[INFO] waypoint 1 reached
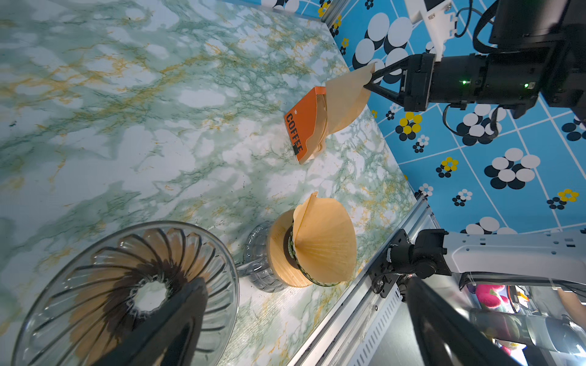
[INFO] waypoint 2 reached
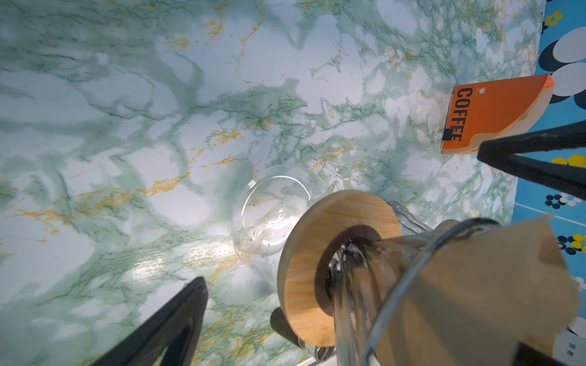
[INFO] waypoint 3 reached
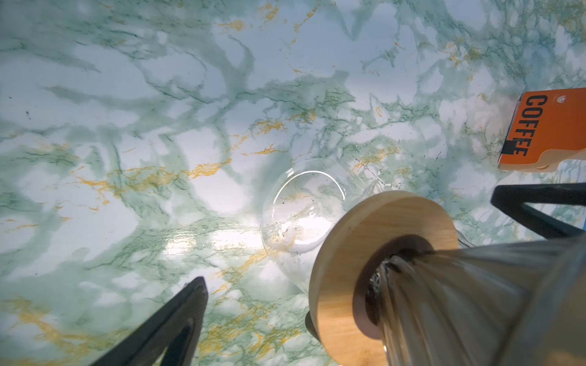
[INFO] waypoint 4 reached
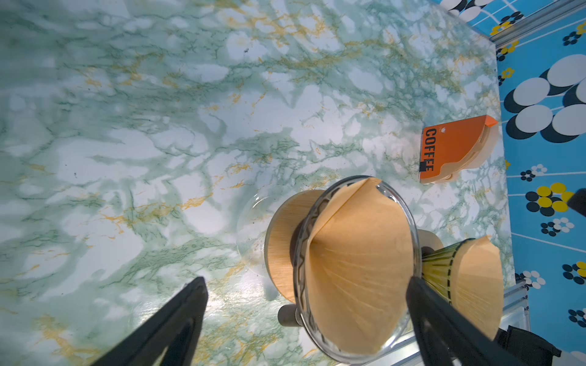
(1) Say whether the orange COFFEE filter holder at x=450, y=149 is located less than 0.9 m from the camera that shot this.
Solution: Yes
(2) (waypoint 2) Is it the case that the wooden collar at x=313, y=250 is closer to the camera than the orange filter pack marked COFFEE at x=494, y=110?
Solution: Yes
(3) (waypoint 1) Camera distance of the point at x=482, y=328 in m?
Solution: 0.639
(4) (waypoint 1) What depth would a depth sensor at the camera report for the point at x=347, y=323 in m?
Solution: 0.415
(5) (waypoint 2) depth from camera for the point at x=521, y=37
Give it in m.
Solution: 0.492
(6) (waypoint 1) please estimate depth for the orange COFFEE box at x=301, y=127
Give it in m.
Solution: 0.452
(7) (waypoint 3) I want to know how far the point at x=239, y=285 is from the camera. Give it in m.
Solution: 0.211
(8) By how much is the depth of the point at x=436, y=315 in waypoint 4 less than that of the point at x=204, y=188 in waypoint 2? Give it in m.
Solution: 0.126
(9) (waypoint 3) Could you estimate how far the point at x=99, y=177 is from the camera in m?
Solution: 0.158
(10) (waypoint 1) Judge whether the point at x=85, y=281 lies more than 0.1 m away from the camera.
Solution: Yes
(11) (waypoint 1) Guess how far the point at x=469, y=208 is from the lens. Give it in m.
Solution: 0.668
